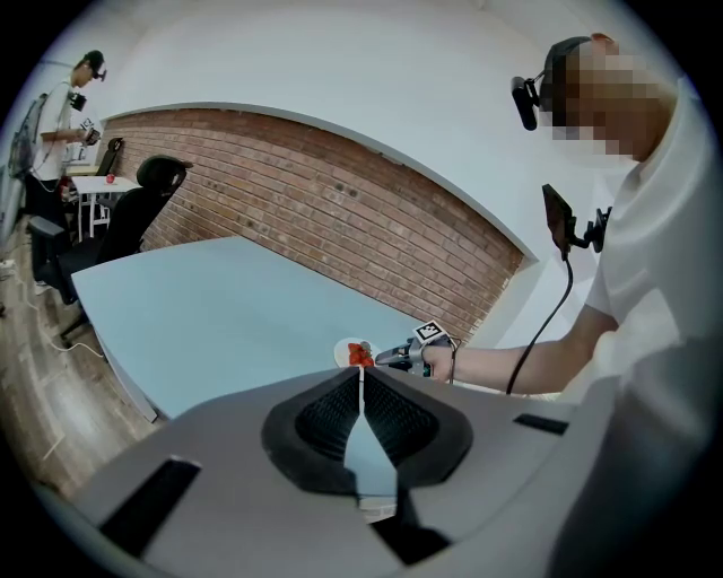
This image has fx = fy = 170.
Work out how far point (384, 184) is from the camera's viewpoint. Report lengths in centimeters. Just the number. 72
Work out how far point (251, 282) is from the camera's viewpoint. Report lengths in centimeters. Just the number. 51
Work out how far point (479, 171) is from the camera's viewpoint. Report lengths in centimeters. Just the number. 57
